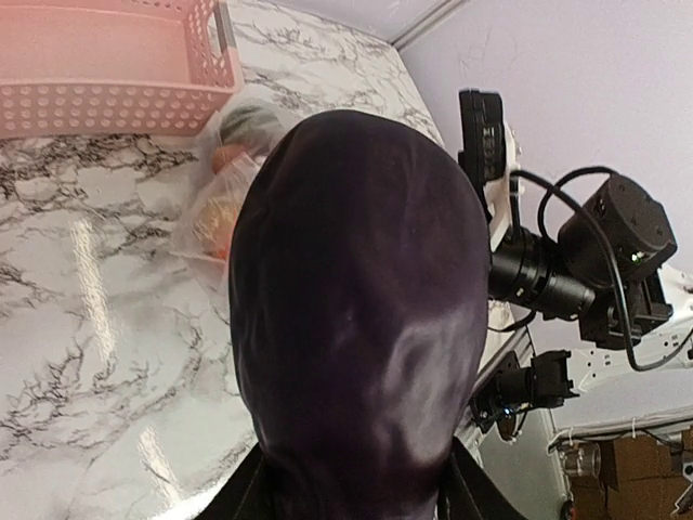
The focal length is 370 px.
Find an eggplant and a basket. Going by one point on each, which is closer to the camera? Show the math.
Eggplant: at (357, 326), depth ≈ 7.0 cm
Basket: at (109, 65), depth ≈ 28.7 cm
Comparison: 7.0 < 28.7
Answer: eggplant
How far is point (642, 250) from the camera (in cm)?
17.1
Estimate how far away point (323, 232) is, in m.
0.076
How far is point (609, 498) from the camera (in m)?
1.543
